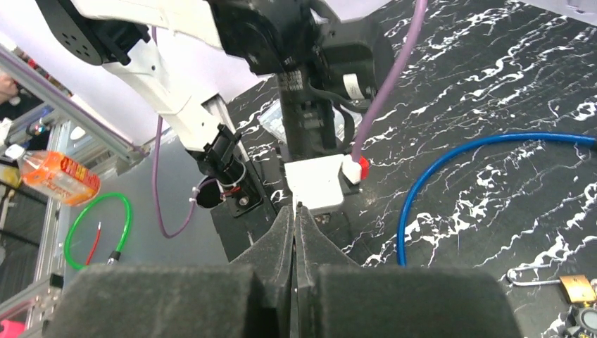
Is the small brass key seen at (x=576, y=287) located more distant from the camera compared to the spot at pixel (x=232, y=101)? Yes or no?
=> No
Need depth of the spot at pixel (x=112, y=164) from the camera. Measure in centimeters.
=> 87.4 cm
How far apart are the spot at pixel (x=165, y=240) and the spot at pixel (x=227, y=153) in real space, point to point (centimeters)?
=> 24.7 cm
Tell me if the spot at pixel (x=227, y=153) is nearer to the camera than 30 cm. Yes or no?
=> No
